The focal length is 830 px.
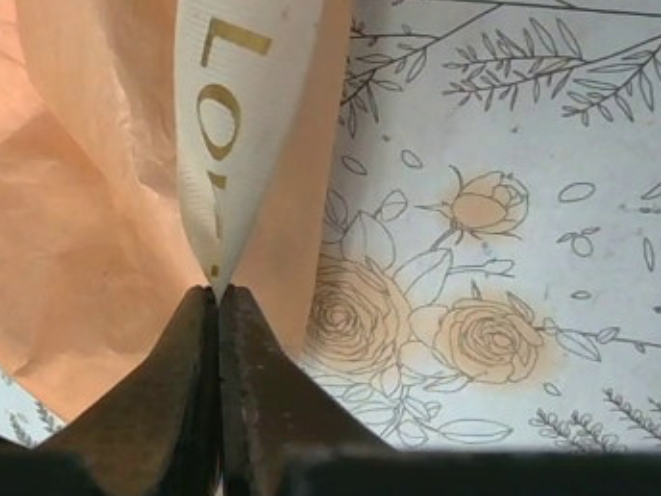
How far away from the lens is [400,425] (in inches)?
9.98

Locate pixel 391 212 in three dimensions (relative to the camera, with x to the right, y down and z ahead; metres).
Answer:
(0.015, -0.010, 0.223)

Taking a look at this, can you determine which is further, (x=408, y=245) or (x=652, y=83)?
(x=408, y=245)

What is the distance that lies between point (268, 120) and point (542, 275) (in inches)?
4.45

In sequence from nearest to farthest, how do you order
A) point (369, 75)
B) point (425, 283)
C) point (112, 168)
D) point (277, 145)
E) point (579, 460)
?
point (579, 460)
point (277, 145)
point (112, 168)
point (369, 75)
point (425, 283)

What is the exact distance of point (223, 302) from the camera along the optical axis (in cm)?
13.3

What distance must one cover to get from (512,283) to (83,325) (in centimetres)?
10.8

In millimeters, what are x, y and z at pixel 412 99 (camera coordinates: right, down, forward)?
(19, -37, 207)

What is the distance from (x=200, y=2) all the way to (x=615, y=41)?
4.03 inches

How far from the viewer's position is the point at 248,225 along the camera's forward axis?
13.1 centimetres

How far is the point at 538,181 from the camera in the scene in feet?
0.674

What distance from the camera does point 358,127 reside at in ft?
0.706

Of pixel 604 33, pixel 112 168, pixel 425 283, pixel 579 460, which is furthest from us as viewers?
pixel 425 283

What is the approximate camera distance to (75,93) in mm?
155

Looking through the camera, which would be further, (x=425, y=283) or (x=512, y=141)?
(x=425, y=283)

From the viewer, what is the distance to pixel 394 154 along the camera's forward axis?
215mm

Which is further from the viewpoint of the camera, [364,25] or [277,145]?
[364,25]

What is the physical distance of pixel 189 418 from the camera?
8.7 cm

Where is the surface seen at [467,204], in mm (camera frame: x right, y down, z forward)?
(34, -11, 214)

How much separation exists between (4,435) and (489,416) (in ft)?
0.655

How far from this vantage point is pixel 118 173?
0.158 m

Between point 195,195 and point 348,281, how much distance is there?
10.9cm
